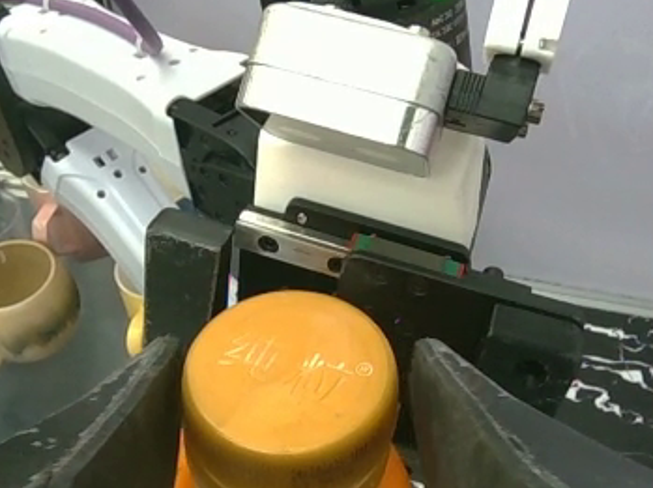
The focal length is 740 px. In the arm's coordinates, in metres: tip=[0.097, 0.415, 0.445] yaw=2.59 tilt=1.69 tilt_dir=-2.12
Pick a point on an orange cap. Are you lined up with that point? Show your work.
Orange cap: pixel (289, 374)
Going straight down, the gripper lands at: (290, 351)
Offset right in the image ≈ 0.000 m
Offset up in the image ≈ -0.015 m
Image right, in the arm's axes = (cos(yaw), sin(yaw)) = (cos(2.59), sin(2.59)) = (-0.852, 0.524)
Image up, in the arm's axes = (-sin(yaw), cos(yaw)) = (-0.524, -0.852)
Move = offset right · image right + offset up · image up = 0.000 · (-0.852, 0.524) + (-0.015) · (-0.524, -0.852) = (0.008, 0.013) m
Target = tip + move = (0.097, 0.415) + (0.008, 0.013) = (0.105, 0.428) m
Distance to move = √(0.008² + 0.013²) = 0.015 m
Lined up (within 0.02 m)? 0.015 < 0.02, so yes
